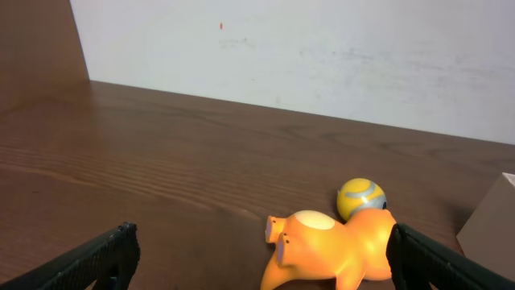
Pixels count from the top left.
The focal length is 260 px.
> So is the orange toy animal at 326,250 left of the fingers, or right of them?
right
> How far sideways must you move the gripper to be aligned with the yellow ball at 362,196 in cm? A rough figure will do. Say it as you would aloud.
twelve centimetres to the right
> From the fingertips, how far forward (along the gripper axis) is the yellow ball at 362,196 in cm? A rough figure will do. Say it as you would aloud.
seventeen centimetres
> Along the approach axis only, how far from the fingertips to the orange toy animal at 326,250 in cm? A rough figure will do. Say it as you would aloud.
nine centimetres
